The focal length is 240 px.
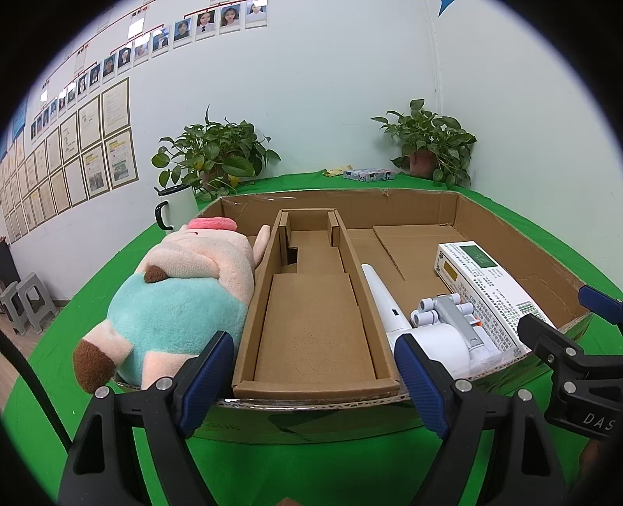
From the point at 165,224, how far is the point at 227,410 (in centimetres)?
42.5

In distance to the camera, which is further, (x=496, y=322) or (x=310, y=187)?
(x=310, y=187)

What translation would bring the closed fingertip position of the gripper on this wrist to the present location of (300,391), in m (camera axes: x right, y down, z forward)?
(-0.005, 0.017, -0.040)

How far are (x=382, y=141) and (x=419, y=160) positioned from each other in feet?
0.675

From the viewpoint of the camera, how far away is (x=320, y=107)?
86.2 centimetres

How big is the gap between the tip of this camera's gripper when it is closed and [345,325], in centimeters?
2.6

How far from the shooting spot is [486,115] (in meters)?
0.574

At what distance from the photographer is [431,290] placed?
0.770 feet

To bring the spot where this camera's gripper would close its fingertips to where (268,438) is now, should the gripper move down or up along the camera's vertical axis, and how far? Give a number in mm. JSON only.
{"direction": "down", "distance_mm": 68}

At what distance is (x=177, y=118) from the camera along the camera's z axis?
80.8 centimetres

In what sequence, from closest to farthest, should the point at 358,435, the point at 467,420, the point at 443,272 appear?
the point at 467,420 < the point at 358,435 < the point at 443,272

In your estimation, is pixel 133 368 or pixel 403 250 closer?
pixel 133 368

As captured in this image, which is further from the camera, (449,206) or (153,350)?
(449,206)

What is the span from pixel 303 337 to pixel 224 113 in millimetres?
1064

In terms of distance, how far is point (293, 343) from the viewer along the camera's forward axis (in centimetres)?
13.6

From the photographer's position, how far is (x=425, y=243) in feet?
1.098

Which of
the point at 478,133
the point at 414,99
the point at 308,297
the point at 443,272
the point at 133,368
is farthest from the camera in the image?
the point at 414,99

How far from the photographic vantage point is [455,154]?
679mm

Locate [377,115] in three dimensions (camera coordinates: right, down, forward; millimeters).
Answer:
(290, -683, 888)

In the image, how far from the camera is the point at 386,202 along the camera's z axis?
373 mm

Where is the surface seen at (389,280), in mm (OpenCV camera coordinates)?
(87, 14, 261)

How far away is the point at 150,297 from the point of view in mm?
104

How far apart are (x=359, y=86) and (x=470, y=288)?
1.030 m

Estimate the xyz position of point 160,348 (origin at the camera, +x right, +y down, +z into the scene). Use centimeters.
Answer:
(-7.1, 3.8, 9.1)

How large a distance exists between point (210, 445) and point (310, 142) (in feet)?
3.490

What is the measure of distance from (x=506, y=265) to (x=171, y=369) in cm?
37.2

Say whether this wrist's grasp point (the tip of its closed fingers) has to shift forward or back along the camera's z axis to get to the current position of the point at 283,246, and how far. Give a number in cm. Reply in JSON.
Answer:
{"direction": "forward", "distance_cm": 12.6}
